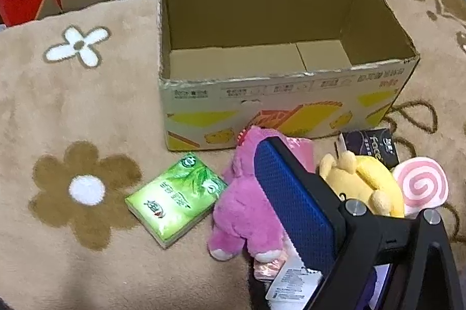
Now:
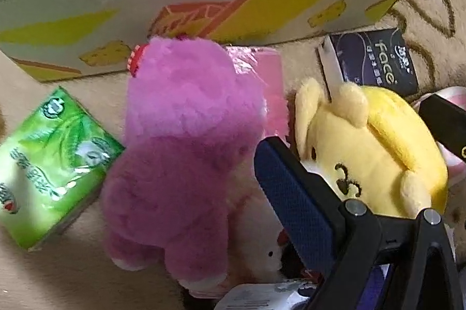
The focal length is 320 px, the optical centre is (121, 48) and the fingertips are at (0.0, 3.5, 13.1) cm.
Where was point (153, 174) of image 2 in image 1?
[246, 198]
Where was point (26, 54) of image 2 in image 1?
[179, 130]
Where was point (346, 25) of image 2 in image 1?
[353, 127]
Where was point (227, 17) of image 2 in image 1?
[287, 119]
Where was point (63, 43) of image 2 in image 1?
[202, 125]
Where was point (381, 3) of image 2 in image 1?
[375, 113]
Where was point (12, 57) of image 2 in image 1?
[169, 130]
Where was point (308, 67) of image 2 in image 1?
[329, 152]
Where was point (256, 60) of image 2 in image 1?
[299, 146]
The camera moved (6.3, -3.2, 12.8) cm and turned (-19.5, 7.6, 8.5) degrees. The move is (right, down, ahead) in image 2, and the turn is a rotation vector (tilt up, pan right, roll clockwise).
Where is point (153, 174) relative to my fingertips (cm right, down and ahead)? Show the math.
Same point in image 1: (246, 198)
Lens distortion: too large to triangulate
Depth ≈ 11.7 cm
Right of the camera ≈ 1.2 cm
Down from the camera ≈ 4.9 cm
From the fingertips = (right, down, depth) − fingertips = (1.2, 4.9, 11.7) − (0.0, 3.5, 13.1) = (1.2, 1.4, -1.4) cm
If I closed now, would that point be between the fingertips? yes
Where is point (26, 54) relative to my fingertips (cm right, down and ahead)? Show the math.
Same point in image 1: (179, 130)
Lens distortion: small
Without the rotation = (179, 130) rotated by (19.5, -7.6, -8.5) degrees = (138, 13)
Disparity in x = 138 − 26 = 112 px
Pixels from centre = 138 − 121 = 17 px
Depth = (focal length × move right − pixels from centre × move ahead) / disparity = (320 × 6.3 − 17 × 12.8) / 112 = (2016 − 217.6) / 112 = 1798.4 / 112 = 16.1 cm
Right of the camera = (x − centre x) × depth / focal length = (26 − 121) × 16.1 / 320 = -4.8 cm
Down from the camera = (y − centre y) × depth / focal length = (54 − 48) × 16.1 / 320 = 0.3 cm
From the fingertips = (right, down, depth) − fingertips = (-4.8, 0.3, 16.1) − (0.0, 3.5, 13.1) = (-4.8, -3.2, 3.0) cm
If I closed now, would that point be between the fingertips? no
